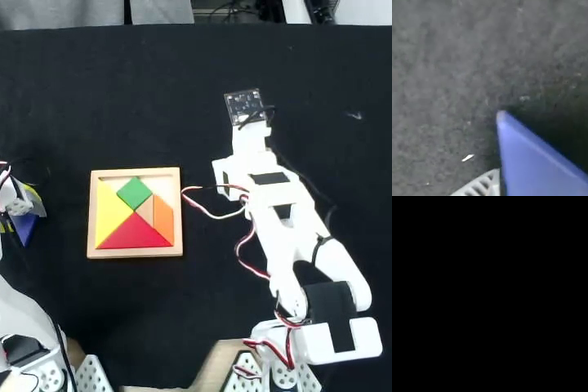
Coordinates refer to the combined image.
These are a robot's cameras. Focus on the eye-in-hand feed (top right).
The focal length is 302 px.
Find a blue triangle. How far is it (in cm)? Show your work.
Location: (536, 188)
Endpoints: (506, 185), (587, 175)
Apparent span = sqrt((587 - 506)^2 + (185 - 175)^2) = 82 px
True span ≈ 2.9 cm
Distance from the camera = focal length * true span / apparent span = 302 * 2.9 / 82 = 10.7 cm
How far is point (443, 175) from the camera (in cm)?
10.7
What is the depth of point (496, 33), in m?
0.083
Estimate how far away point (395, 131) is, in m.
0.098
